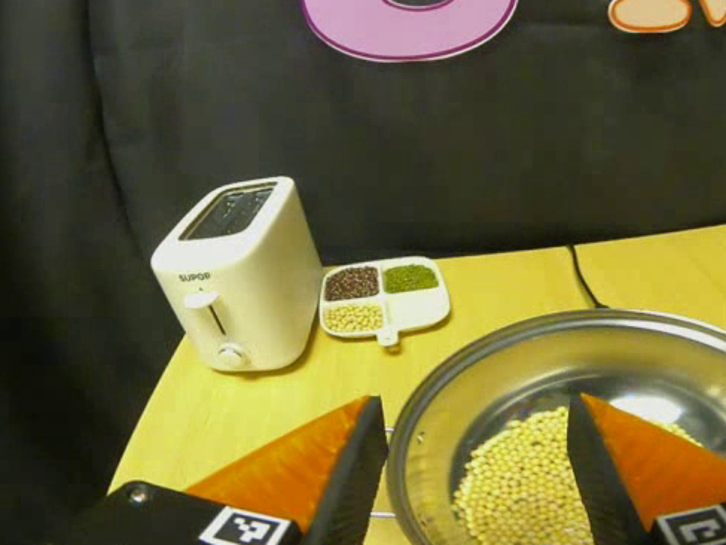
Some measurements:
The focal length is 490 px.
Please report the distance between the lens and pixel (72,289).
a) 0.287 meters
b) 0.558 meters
b
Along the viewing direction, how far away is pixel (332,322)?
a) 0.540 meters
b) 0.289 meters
a
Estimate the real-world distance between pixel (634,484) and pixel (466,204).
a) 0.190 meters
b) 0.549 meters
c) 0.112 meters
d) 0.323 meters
b
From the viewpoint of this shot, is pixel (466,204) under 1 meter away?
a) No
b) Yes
b
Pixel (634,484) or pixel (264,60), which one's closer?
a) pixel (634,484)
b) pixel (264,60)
a
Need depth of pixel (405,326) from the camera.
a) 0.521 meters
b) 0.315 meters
a
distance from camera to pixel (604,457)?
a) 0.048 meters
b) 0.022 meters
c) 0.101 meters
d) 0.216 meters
c
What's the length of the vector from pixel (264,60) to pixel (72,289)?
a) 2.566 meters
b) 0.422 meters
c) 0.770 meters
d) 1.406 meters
b
